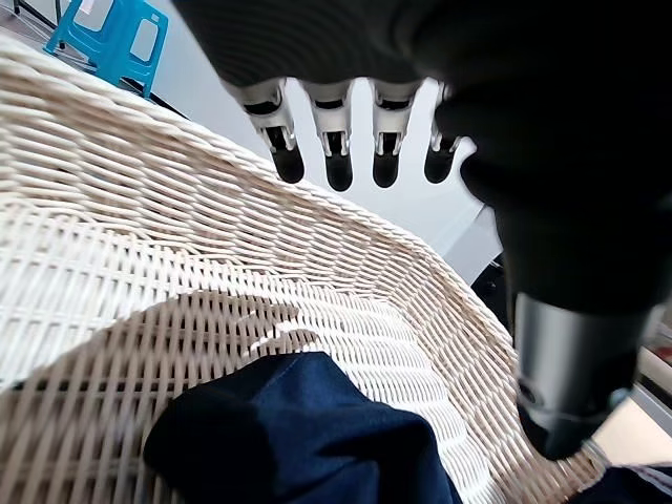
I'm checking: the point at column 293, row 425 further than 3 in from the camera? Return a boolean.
True
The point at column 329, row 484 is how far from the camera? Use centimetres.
10.4 cm
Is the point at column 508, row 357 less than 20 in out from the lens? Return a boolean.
True
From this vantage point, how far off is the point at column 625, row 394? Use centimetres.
7.0 cm
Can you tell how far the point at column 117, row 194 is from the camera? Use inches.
6.6 in
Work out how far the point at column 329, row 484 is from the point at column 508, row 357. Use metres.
0.199 m
